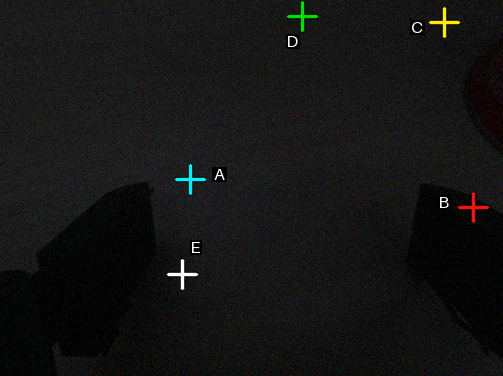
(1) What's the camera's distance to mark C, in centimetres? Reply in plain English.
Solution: From the viewpoint of this photo, mark C is 15.9 cm away.
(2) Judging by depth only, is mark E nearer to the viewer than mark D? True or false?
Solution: True
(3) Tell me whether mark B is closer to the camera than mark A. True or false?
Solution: True
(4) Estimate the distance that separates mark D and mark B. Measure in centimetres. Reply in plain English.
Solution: The segment joining mark D and mark B has a length of 12.6 cm.
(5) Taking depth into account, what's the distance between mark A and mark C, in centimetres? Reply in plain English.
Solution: Going straight from mark A to mark C covers 14.2 cm.
